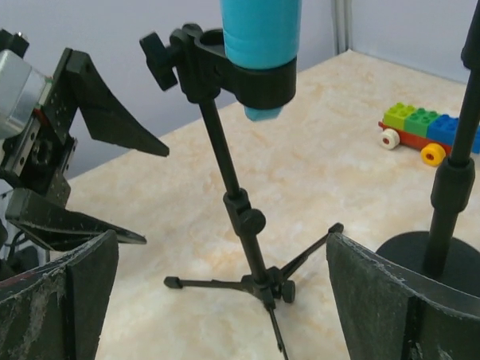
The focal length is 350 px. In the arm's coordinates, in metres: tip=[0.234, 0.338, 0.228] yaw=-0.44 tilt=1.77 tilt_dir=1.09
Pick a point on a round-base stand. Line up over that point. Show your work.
Round-base stand: at (469, 275)
Going straight down, the gripper lands: below the picture
Error right in the picture ≈ 0.185 m
Error up in the picture ≈ 0.095 m
Picture right, in the arm's axes = (cos(yaw), sin(yaw)) = (cos(-0.44), sin(-0.44)) = (0.905, -0.426)
Picture up, in the arm's axes = (-sin(yaw), cos(yaw)) = (0.426, 0.905)
Move = error right × picture right + error up × picture up = 0.185 × (0.905, -0.426) + 0.095 × (0.426, 0.905) = (0.208, 0.007) m
New position = tip + move = (0.234, 0.338) + (0.208, 0.007) = (0.442, 0.345) m
Length of the move = √(0.208² + 0.007²) = 0.208 m
Lined up to begin with (within 0.02 m)? 0.208 ≥ 0.02, so no
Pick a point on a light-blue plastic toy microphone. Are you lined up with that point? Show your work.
Light-blue plastic toy microphone: at (260, 21)
Going straight down, the gripper lands: below the picture
Error right in the picture ≈ 0.031 m
Error up in the picture ≈ 0.039 m
Picture right, in the arm's axes = (cos(yaw), sin(yaw)) = (cos(-0.44), sin(-0.44)) = (0.905, -0.426)
Picture up, in the arm's axes = (-sin(yaw), cos(yaw)) = (0.426, 0.905)
Move = error right × picture right + error up × picture up = 0.031 × (0.905, -0.426) + 0.039 × (0.426, 0.905) = (0.045, 0.022) m
New position = tip + move = (0.234, 0.338) + (0.045, 0.022) = (0.279, 0.360) m
Length of the move = √(0.045² + 0.022²) = 0.050 m
Lined up (within 0.02 m)? 0.050 ≥ 0.02, so no
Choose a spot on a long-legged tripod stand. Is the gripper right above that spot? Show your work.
Long-legged tripod stand: at (207, 73)
Going straight down, the gripper lands: below the picture
Error right in the picture ≈ 0.002 m
Error up in the picture ≈ 0.074 m
Picture right, in the arm's axes = (cos(yaw), sin(yaw)) = (cos(-0.44), sin(-0.44)) = (0.905, -0.426)
Picture up, in the arm's axes = (-sin(yaw), cos(yaw)) = (0.426, 0.905)
Move = error right × picture right + error up × picture up = 0.002 × (0.905, -0.426) + 0.074 × (0.426, 0.905) = (0.033, 0.066) m
New position = tip + move = (0.234, 0.338) + (0.033, 0.066) = (0.267, 0.404) m
Length of the move = √(0.033² + 0.066²) = 0.074 m
Lined up (within 0.02 m)? 0.074 ≥ 0.02, so no
